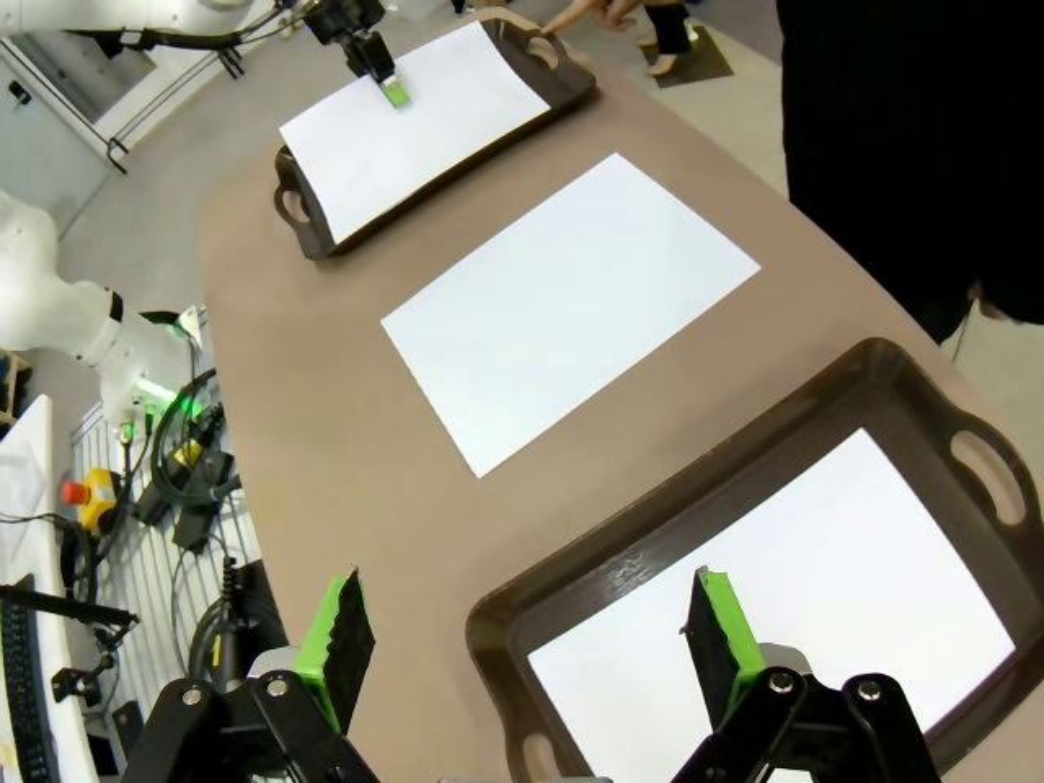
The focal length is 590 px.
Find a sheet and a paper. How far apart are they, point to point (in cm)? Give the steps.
Sheet: pixel (367, 154), depth: about 70.5 cm
Paper: pixel (610, 268), depth: about 52.0 cm
Gap across the image: about 35.1 cm
Depth gap = 70.5 - 52.0 = 18.5 cm
Total distance = sqrt(gap across the image^2 + depth gap^2) = sqrt(35.1^2 + 18.5^2) = 39.7 cm
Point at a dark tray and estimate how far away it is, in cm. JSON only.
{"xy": [875, 390], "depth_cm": 39.6}
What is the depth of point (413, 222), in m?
0.63
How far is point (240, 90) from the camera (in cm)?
304.8
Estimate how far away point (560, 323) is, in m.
0.51
